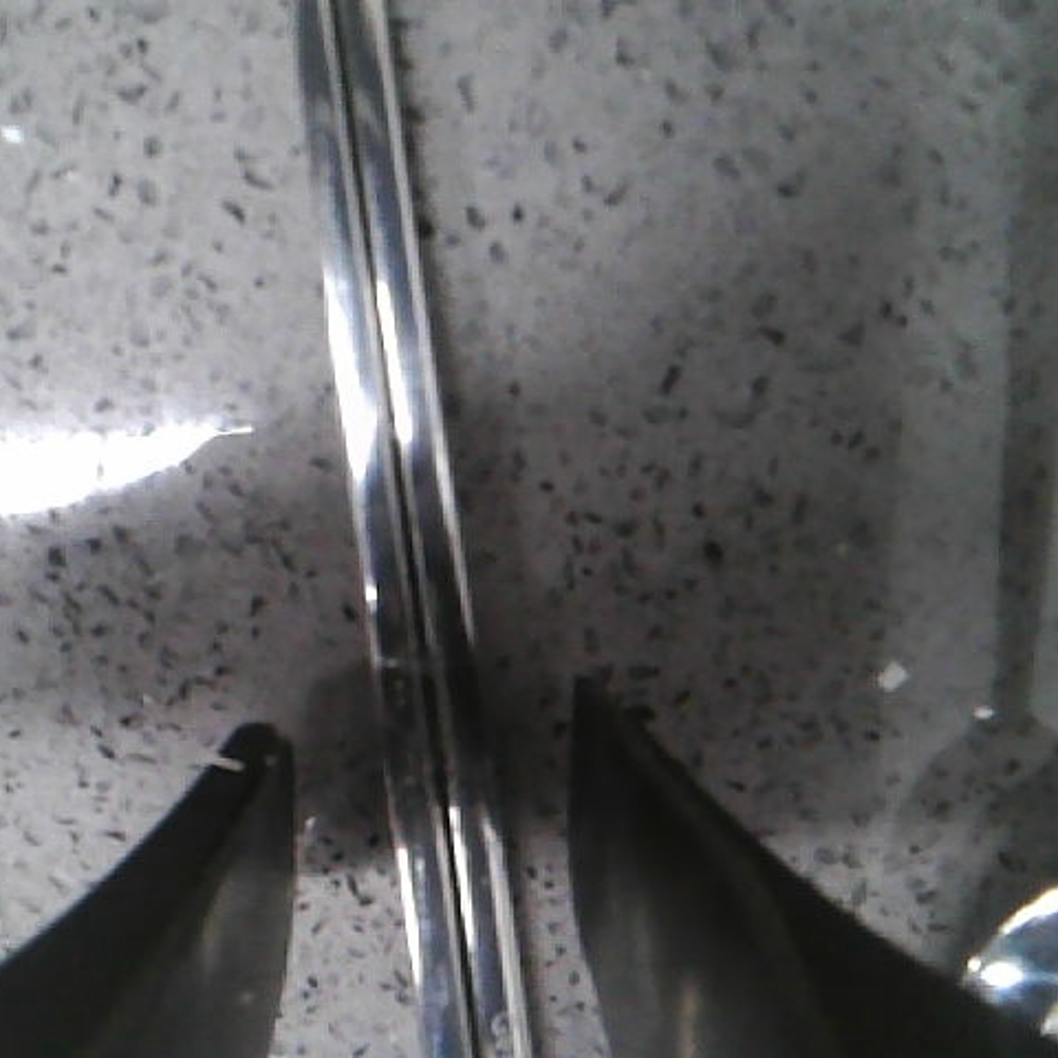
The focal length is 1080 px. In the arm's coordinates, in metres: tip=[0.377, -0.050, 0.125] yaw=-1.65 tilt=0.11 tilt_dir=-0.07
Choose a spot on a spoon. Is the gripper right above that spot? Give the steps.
Spoon: pixel (1054, 964)
Spot straight below the gripper: (445, 755)
Error right in the image ≈ 0.077 m
Error up in the image ≈ -0.032 m
Image right, in the arm's axes = (cos(yaw), sin(yaw)) = (cos(-1.65), sin(-1.65)) = (-0.079, -0.997)
Image up, in the arm's axes = (-sin(yaw), cos(yaw)) = (0.997, -0.079)
Move = error right × image right + error up × image up = 0.077 × (-0.079, -0.997) + (-0.032) × (0.997, -0.079) = (-0.038, -0.074) m
Target = tip + move = (0.377, -0.050) + (-0.038, -0.074) = (0.339, -0.124) m
Length of the move = √((-0.038)² + (-0.074)²) = 0.083 m
Lined up (within 0.02 m)? 0.083 ≥ 0.02, so no
